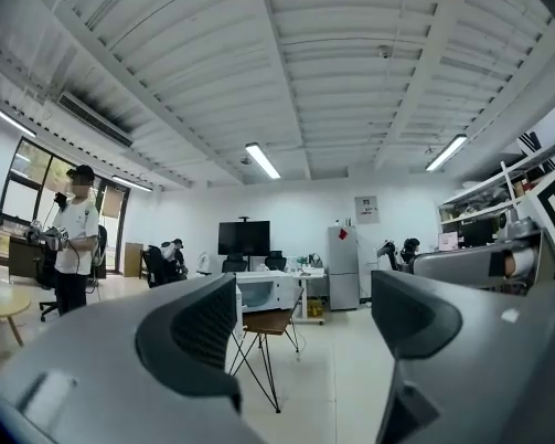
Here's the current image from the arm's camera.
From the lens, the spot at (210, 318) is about 67 mm away.
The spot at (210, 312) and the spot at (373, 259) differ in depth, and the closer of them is the spot at (210, 312).
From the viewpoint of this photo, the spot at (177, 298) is 56 mm away.
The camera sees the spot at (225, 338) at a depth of 78 mm.
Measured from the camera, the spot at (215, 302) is 72 mm away.
